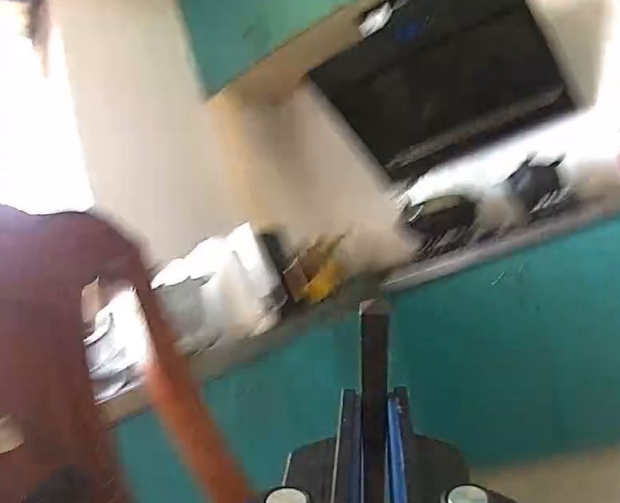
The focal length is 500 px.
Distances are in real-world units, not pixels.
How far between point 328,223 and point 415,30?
3.119ft

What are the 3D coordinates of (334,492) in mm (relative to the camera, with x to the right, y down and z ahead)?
(4, 46, 86)

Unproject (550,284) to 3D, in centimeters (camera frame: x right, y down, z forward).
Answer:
(68.2, 8.9, 128.9)

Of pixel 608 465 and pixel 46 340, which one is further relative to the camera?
pixel 608 465

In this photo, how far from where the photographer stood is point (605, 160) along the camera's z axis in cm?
156.4

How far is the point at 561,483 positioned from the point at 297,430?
2.826 ft

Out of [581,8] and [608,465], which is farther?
[581,8]

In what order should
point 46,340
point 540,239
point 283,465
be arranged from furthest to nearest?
1. point 540,239
2. point 283,465
3. point 46,340

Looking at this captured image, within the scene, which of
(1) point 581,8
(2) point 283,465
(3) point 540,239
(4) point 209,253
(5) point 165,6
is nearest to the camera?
(2) point 283,465

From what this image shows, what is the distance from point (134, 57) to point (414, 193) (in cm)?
125.2

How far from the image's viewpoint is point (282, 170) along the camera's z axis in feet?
7.232

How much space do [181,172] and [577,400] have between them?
1544 millimetres

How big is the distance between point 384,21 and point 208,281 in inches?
47.02

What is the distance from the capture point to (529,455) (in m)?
1.377

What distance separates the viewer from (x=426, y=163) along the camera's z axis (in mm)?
1870

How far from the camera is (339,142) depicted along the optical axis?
2.141 meters

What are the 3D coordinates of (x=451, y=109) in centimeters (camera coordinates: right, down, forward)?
(50.8, -52.9, 171.4)

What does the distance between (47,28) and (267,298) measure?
131.6 cm

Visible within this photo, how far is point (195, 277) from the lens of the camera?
105.0 centimetres

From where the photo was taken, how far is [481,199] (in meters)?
1.764

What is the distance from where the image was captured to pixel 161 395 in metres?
0.410

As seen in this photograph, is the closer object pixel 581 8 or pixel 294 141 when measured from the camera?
pixel 581 8

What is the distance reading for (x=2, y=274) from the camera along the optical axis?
34.8cm
